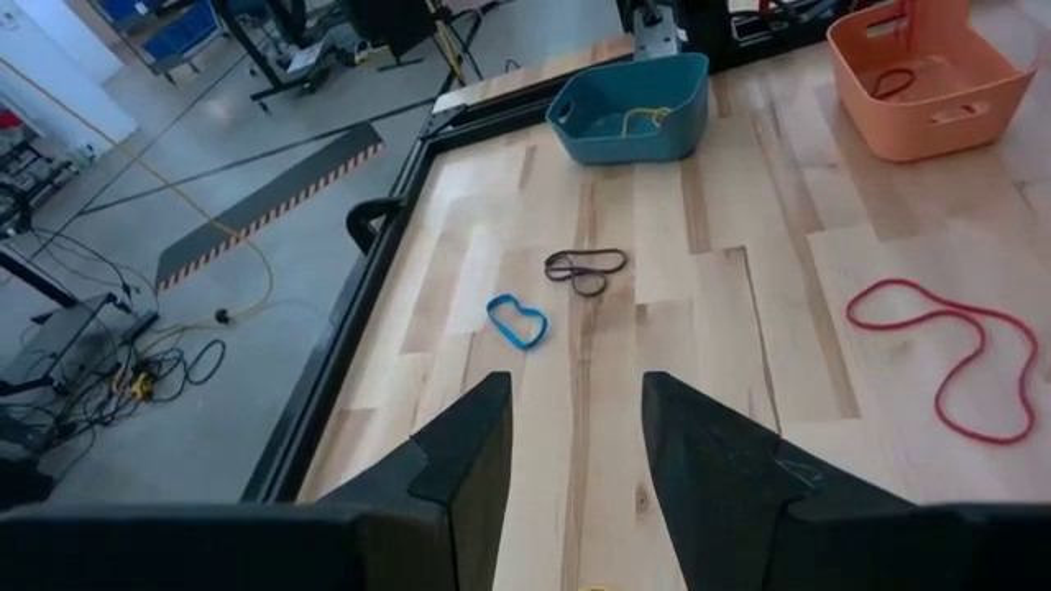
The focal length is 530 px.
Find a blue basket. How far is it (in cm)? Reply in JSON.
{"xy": [662, 82], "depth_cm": 56.2}
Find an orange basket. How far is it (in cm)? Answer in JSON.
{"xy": [910, 48], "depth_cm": 46.9}
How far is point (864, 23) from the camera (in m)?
0.463
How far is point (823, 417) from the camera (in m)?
0.309
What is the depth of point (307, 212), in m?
2.738
